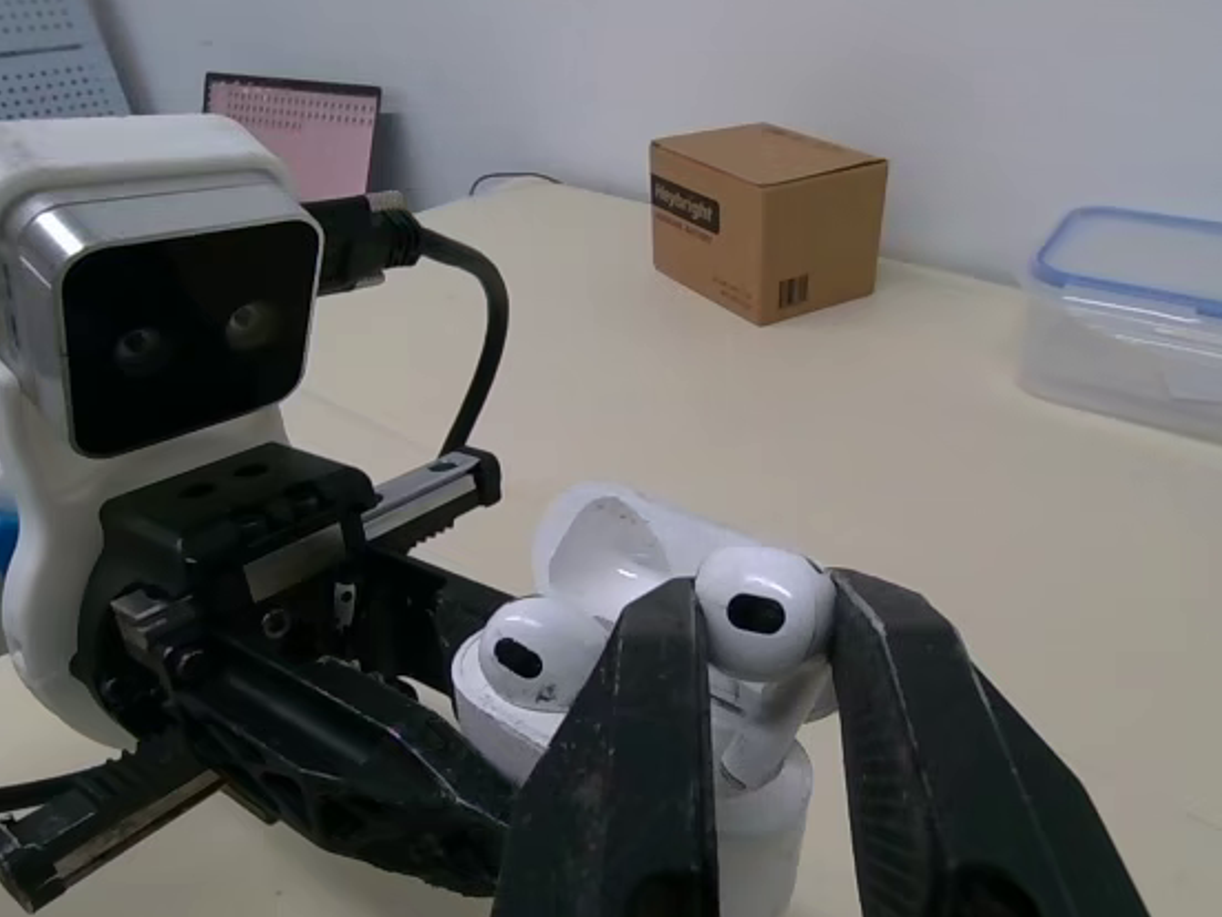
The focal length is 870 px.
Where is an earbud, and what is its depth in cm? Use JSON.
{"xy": [541, 645], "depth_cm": 10.3}
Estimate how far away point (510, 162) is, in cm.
88.2
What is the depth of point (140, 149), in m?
0.121
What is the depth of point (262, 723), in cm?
12.3
